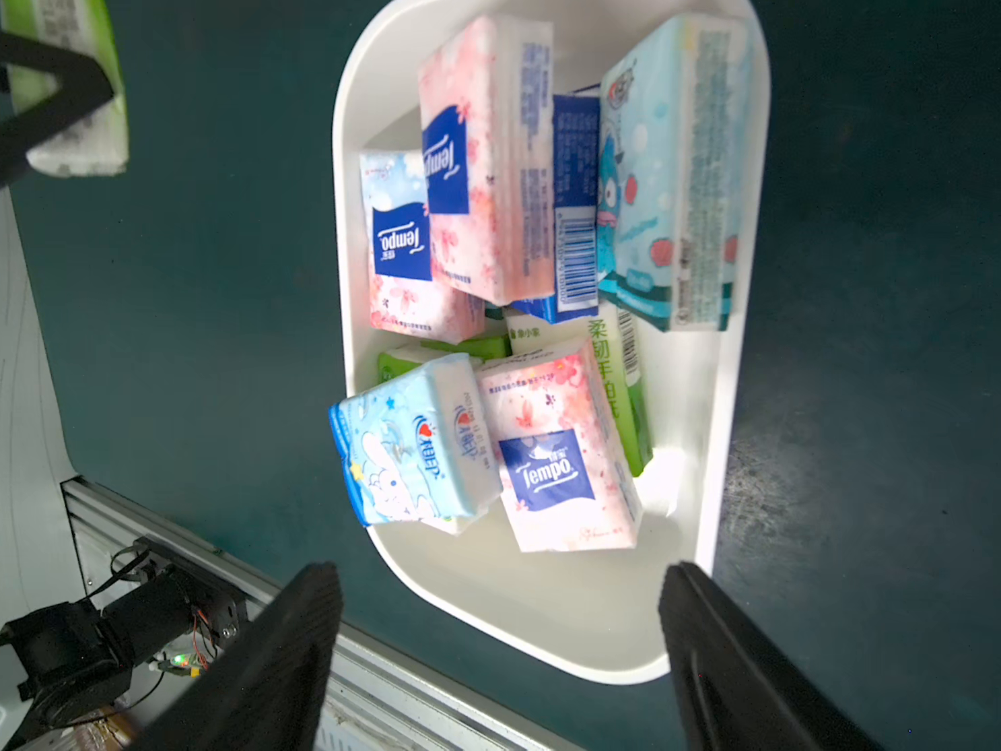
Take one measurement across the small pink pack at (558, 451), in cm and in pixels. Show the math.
True span ≈ 7.8 cm
Edges: (532, 352), (584, 550)
Span in the image = √((584 − 532)² + (550 − 352)²) = 205 px
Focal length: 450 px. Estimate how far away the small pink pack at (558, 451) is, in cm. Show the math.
Distance from the camera = focal length × true span ÷ span in the image = 450 × 7.8 ÷ 205 = 17.1 cm
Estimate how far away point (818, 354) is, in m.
0.18
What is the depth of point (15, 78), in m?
0.16
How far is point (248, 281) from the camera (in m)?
0.35
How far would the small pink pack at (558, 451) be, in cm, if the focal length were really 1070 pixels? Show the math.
Distance from the camera = focal length × true span ÷ span in the image = 1070 × 7.8 ÷ 205 = 40.7 cm
